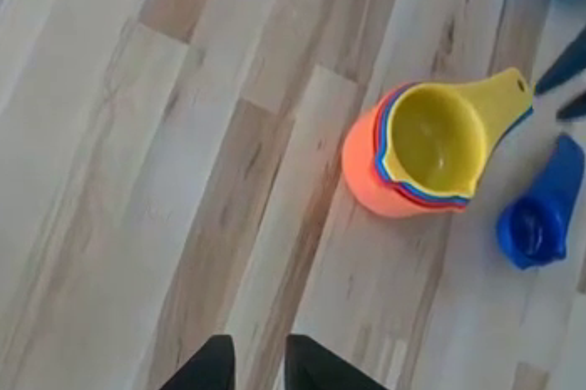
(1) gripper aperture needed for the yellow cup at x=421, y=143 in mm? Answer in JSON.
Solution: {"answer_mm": 101}
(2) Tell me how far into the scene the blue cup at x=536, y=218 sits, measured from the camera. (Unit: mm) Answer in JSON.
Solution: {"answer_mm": 414}
